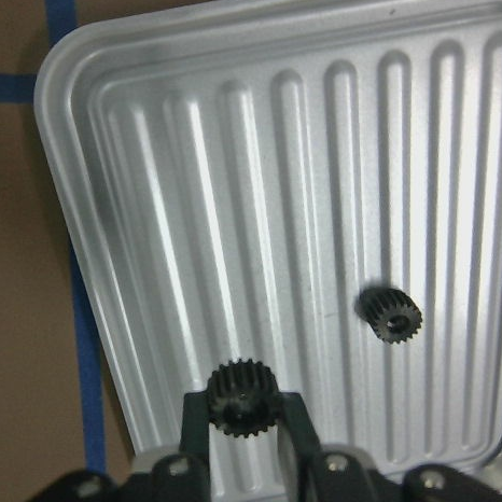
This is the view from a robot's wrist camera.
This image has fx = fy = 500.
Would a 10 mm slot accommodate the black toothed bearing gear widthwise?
No
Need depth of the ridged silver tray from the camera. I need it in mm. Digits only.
198
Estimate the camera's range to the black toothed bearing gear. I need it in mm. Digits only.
144
